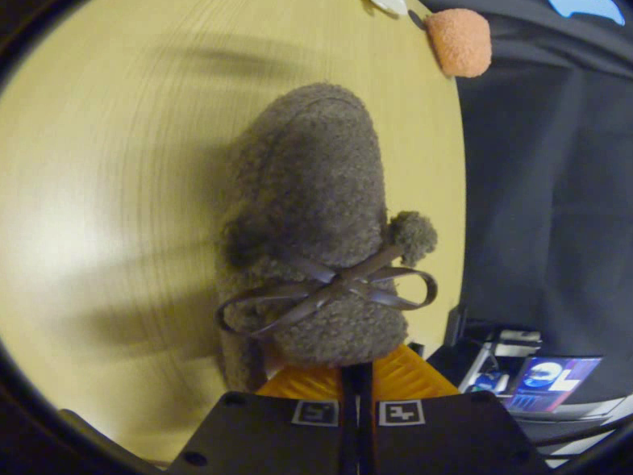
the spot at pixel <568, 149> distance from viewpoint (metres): 0.492
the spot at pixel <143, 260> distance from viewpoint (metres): 0.105
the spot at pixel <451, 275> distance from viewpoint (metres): 0.371
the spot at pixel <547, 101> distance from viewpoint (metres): 0.481
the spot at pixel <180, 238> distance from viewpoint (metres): 0.118
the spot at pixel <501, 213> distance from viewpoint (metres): 0.727
